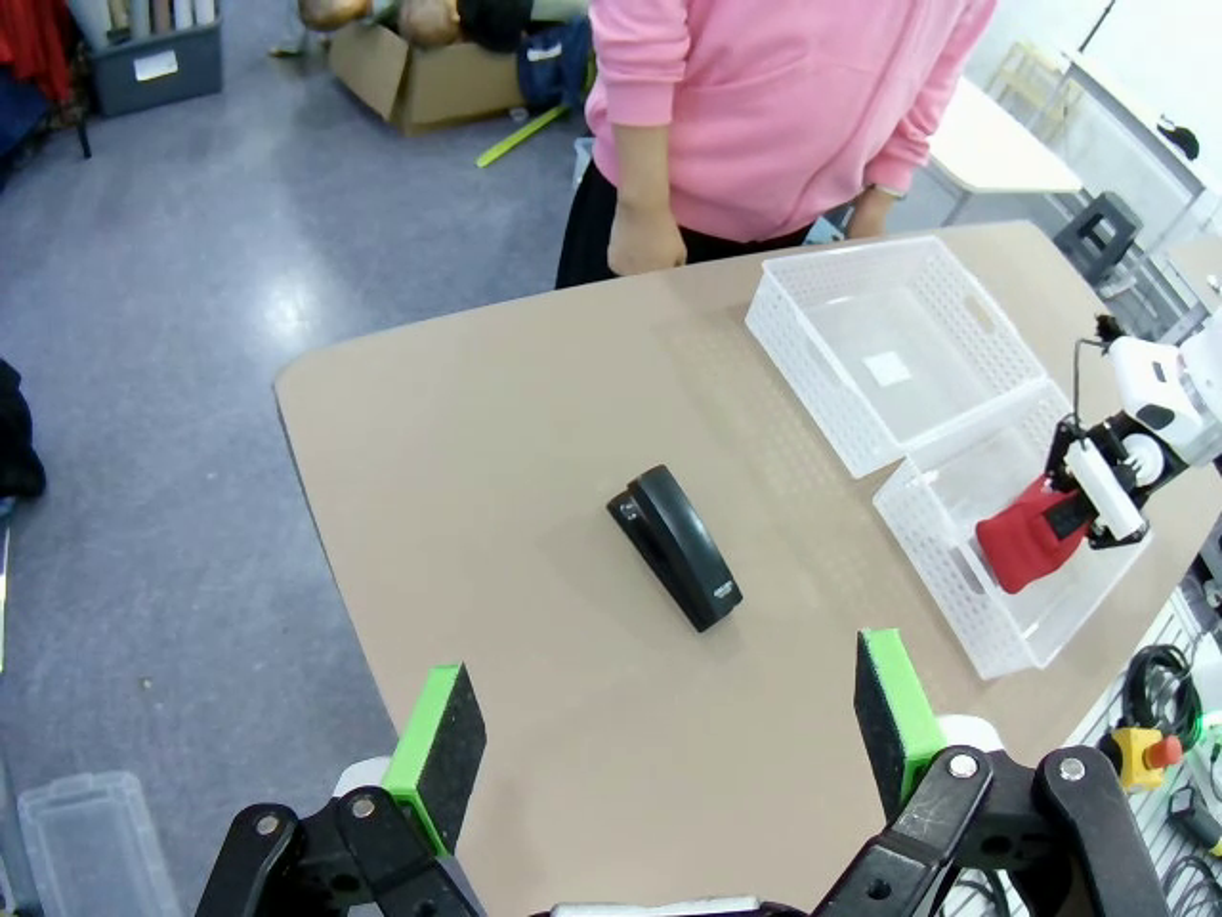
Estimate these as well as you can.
> What depth would a depth sensor at the camera report for the stapler at <676, 547>, in centimeters? Just the number.
46.5
> Could you tell me how long the stapler at <676, 547> is in the real world, in centimeters? Just the number.
11.2
